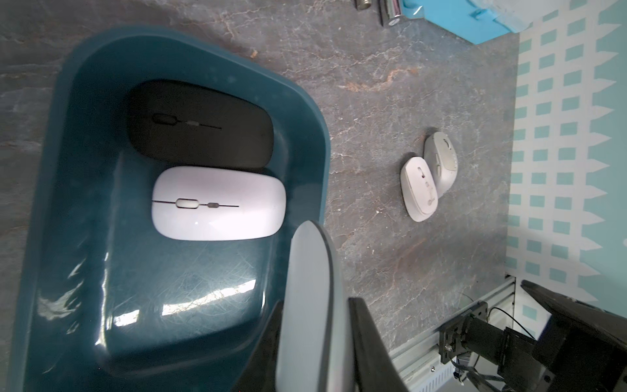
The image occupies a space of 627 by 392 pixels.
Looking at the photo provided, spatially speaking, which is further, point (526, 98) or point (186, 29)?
point (526, 98)

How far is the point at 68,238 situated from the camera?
123mm

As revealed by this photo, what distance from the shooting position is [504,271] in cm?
59.9

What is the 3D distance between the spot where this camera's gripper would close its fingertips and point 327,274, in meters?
0.02

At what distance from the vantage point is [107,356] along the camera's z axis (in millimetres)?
166

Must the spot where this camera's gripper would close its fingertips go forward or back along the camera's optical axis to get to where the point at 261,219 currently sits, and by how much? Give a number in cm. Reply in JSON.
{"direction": "forward", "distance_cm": 10.7}

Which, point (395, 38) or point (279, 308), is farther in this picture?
point (395, 38)

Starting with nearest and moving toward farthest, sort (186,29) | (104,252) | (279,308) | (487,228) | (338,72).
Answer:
(279,308), (104,252), (186,29), (338,72), (487,228)

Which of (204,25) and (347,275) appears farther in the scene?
(347,275)

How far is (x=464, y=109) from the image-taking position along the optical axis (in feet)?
1.46

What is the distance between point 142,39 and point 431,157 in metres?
0.38

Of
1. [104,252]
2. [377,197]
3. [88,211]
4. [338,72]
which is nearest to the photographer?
[88,211]

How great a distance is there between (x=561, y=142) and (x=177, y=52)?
0.85m

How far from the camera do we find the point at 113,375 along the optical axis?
0.543 feet

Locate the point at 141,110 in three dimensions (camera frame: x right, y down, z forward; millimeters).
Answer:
(-127, -54, 158)

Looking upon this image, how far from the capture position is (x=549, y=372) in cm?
23.0

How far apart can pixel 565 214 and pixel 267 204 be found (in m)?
0.78

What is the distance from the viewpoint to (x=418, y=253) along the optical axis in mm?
382

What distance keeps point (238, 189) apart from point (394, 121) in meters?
0.26

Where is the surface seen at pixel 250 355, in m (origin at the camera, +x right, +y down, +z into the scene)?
(-0.019, 0.044, 0.063)

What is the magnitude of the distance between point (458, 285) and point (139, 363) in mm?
533

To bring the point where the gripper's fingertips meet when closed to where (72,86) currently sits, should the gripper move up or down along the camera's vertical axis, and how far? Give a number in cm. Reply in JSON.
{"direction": "up", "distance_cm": 9.8}

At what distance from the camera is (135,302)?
0.17 m

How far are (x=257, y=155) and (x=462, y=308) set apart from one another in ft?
1.75

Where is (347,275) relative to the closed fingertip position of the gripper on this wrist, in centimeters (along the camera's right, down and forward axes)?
(4.2, 5.8, 20.1)

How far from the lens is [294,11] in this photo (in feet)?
0.79

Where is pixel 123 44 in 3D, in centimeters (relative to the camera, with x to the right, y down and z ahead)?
(-10.5, -7.4, 11.9)
